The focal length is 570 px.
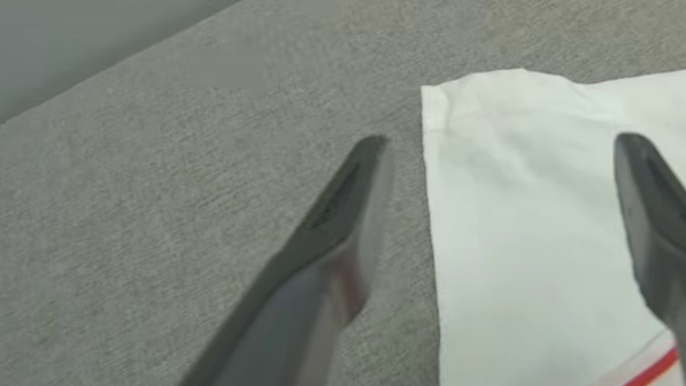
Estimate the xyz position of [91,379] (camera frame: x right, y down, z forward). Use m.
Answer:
(-0.082, 0.061, 0.218)

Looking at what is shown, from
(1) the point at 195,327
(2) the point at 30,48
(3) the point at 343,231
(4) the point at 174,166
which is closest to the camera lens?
(3) the point at 343,231

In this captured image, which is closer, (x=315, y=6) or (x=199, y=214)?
(x=199, y=214)

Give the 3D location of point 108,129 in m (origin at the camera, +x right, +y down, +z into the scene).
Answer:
(-0.097, -0.028, 0.263)

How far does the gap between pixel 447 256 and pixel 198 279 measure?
89 mm

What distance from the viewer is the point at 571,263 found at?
0.566ft

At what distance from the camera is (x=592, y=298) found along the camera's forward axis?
0.17m

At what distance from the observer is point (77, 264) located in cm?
23.7

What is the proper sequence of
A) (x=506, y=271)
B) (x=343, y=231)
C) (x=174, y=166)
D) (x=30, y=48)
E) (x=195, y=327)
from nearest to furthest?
(x=343, y=231), (x=506, y=271), (x=195, y=327), (x=174, y=166), (x=30, y=48)

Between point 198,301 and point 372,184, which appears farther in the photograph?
point 198,301

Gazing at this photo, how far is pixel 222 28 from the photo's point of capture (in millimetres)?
270

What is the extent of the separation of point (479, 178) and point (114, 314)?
0.14 meters

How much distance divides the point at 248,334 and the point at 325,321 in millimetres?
10

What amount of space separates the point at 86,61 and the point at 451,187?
0.46 m

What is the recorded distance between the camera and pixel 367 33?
0.24m

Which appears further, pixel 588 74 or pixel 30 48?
pixel 30 48

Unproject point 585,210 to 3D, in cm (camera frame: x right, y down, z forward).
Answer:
(7.9, 0.7, 17.6)

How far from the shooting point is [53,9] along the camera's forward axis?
1.616 feet

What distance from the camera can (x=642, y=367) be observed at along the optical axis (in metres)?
0.16

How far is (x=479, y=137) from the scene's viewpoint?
0.20 meters

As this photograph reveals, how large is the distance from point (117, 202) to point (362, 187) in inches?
6.88

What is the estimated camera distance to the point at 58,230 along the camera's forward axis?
0.25 meters

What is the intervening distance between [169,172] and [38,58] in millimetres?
370
